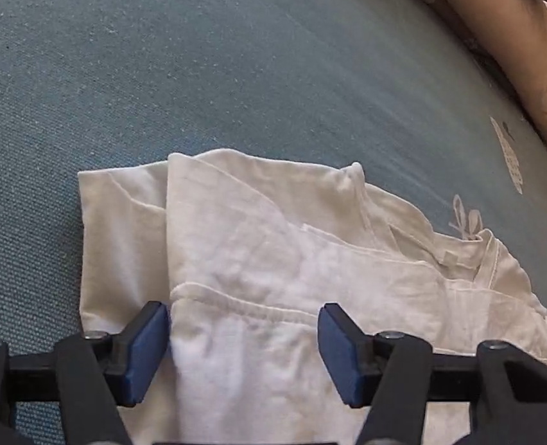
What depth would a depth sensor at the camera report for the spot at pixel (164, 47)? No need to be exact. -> 23 cm
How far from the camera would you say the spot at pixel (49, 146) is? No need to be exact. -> 16 cm
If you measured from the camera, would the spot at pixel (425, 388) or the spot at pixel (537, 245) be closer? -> The spot at pixel (425, 388)
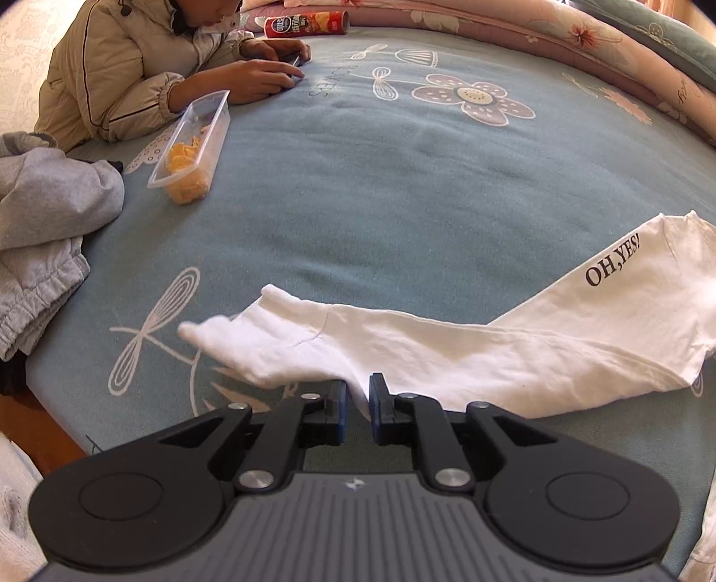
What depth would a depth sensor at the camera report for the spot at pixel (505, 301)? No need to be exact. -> 22 cm
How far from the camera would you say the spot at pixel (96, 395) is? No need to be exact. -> 20 cm
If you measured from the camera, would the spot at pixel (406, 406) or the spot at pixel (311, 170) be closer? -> The spot at pixel (406, 406)
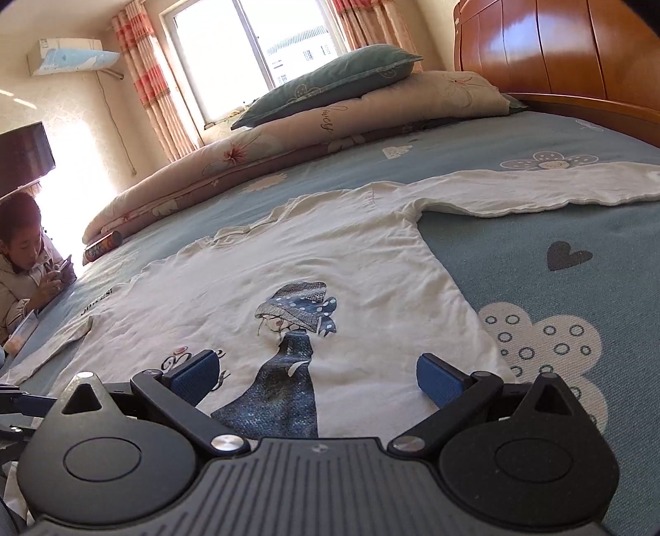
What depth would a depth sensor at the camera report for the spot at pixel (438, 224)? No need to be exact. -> 27 cm
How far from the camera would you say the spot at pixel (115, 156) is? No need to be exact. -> 210 cm
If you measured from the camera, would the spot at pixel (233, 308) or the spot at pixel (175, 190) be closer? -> The spot at pixel (233, 308)
